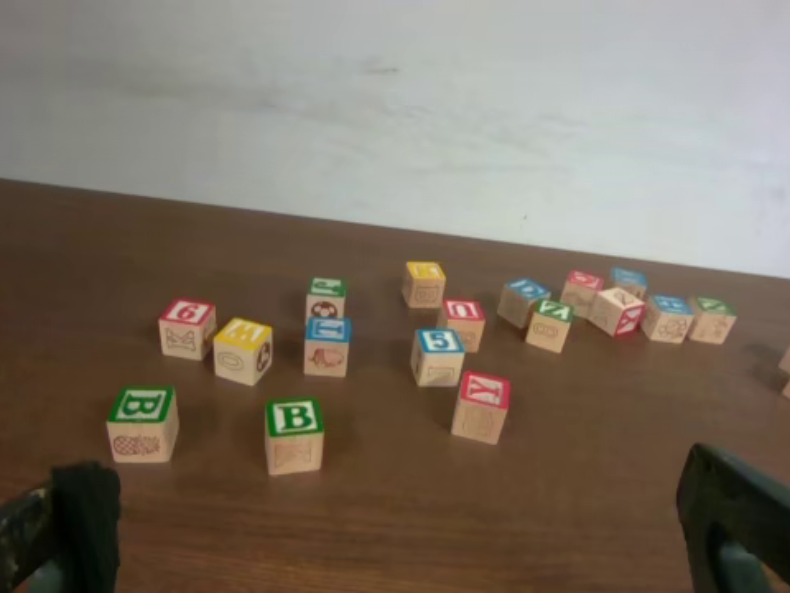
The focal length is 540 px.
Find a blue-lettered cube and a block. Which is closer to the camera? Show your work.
Blue-lettered cube: pixel (328, 331), depth ≈ 37.1 cm
Block: pixel (142, 420), depth ≈ 28.2 cm
Depths: 28.2 < 37.1
Answer: block
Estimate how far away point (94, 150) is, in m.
0.597
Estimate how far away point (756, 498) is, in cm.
7.3
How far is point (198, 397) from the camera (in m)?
0.346
